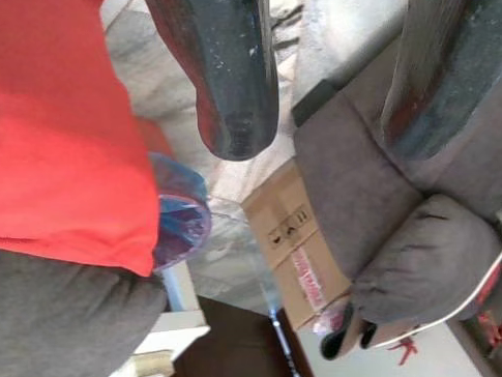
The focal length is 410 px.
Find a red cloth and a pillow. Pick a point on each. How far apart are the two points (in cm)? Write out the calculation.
Red cloth: pixel (59, 182), depth ≈ 32.2 cm
Pillow: pixel (434, 260), depth ≈ 73.6 cm
Gap in the image plane ≈ 47.3 cm
Depth gap = 73.6 - 32.2 = 41.4 cm
Straight-line distance = √(gap in the image plane² + depth gap²) = √(47.3² + 41.4²) = 62.9 cm
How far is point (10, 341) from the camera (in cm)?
33.0
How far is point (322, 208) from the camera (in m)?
0.90
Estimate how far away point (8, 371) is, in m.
0.34
